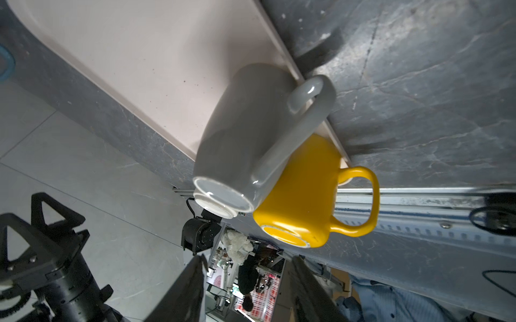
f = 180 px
Starting at the gripper's fingertips, how far do you go along each camera axis (x right, y down, z forward) to get to the handle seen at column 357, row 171? Answer in centimetres as x, y, z. [11.4, -4.0, 9.0]
